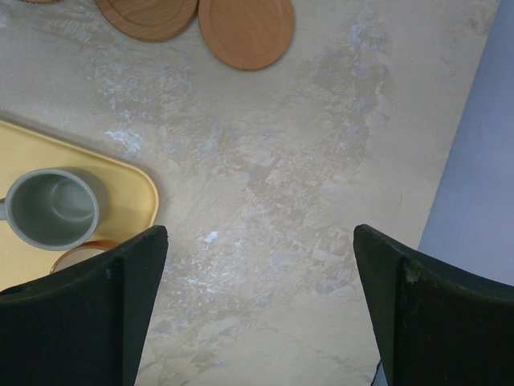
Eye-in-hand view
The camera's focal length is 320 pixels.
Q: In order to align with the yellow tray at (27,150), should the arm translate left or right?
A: Left.
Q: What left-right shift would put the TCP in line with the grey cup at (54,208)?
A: 18.8 centimetres to the left.
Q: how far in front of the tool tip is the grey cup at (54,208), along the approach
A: 8.9 centimetres.
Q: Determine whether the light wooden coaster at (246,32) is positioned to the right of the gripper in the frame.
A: No.
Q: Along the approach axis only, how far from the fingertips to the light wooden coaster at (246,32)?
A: 22.2 centimetres.
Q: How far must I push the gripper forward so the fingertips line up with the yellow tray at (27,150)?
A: 12.6 centimetres.
